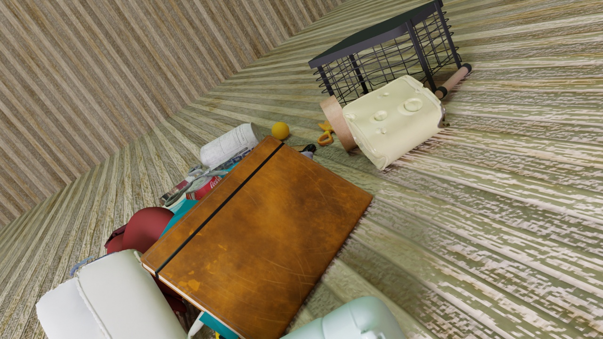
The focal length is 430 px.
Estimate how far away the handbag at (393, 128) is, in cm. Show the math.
Edges: (356, 143), (432, 92)
Actual size parallel to the image plane ≈ 13.1 cm
Size in pixels = √((432 - 356)² + (143 - 92)²) = 92 px
Distance = focal length · actual size / size in pixels = 430 · 13.1 / 92 = 61.2 cm
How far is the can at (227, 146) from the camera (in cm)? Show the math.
Edges: (201, 161), (258, 129)
Actual size parallel to the image plane ≈ 14.9 cm
Size in pixels = √((258 - 201)² + (161 - 129)²) = 65 px
Distance = focal length · actual size / size in pixels = 430 · 14.9 / 65 = 98.6 cm
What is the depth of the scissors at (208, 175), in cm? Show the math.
Edges: (159, 199), (251, 149)
Actual size parallel to the image plane ≈ 15.5 cm
Size in pixels = √((251 - 159)² + (199 - 149)²) = 105 px
Distance = focal length · actual size / size in pixels = 430 · 15.5 / 105 = 63.5 cm
